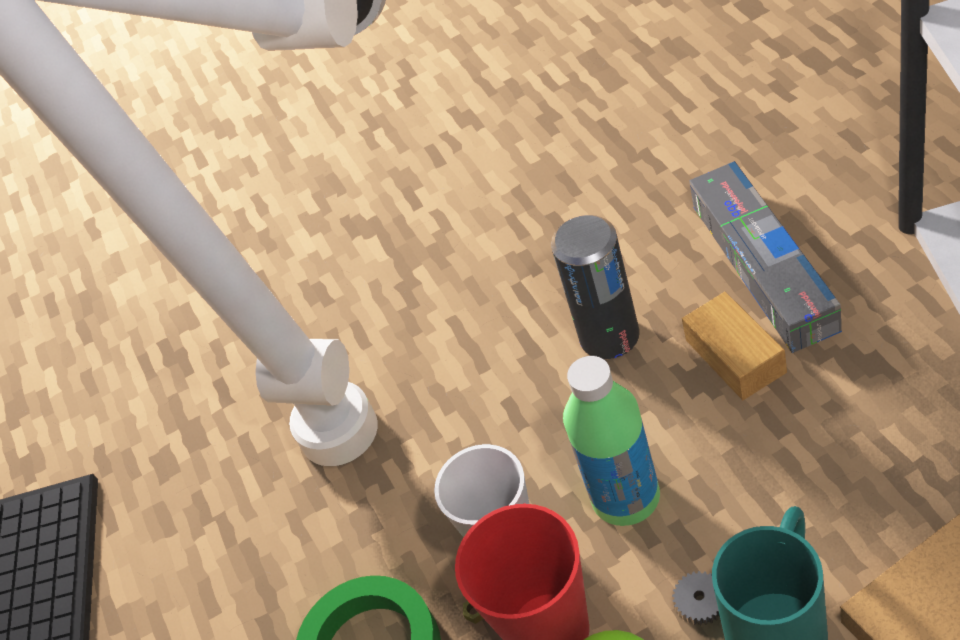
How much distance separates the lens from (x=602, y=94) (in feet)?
4.28

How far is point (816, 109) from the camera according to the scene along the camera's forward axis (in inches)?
47.86

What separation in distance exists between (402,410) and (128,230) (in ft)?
1.41

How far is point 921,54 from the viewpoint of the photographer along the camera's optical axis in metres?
0.94

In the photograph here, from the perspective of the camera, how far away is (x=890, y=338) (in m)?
1.03

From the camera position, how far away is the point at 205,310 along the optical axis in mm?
1248

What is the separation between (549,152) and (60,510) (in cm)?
57.5

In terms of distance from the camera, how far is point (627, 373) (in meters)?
1.08

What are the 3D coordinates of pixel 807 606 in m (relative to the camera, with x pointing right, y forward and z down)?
(0.209, 0.805, 0.183)

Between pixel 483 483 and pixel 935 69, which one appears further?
pixel 935 69

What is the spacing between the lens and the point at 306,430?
107.7 centimetres

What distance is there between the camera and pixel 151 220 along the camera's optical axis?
32.13 inches

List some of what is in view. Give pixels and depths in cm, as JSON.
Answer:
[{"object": "cup", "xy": [524, 574], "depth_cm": 94.0}, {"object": "block", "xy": [734, 345], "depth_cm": 102.6}]

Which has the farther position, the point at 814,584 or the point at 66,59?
the point at 814,584

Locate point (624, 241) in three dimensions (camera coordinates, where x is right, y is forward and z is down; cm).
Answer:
(13.4, 117.0, -7.3)

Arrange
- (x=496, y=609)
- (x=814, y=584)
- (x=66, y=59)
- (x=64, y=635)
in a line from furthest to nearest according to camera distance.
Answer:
1. (x=64, y=635)
2. (x=496, y=609)
3. (x=814, y=584)
4. (x=66, y=59)

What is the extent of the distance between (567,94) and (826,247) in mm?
344

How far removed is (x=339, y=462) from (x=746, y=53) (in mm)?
594
